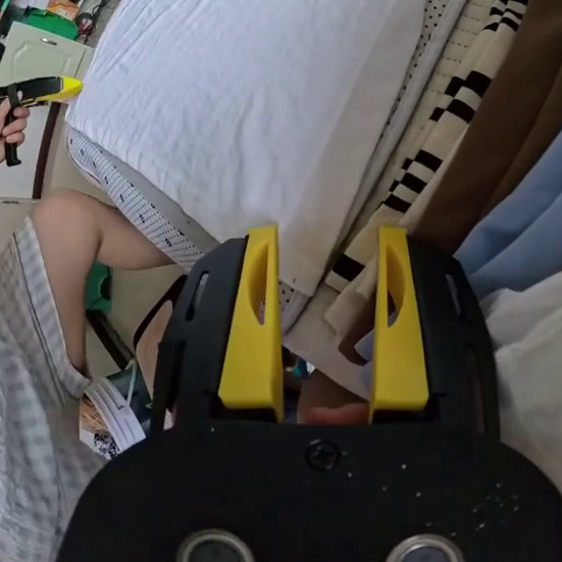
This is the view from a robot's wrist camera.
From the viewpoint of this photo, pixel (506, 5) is 103 mm away.
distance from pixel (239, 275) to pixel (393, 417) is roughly 62 mm
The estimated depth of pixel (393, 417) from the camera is 63 mm.
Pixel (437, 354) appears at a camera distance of 67 mm.
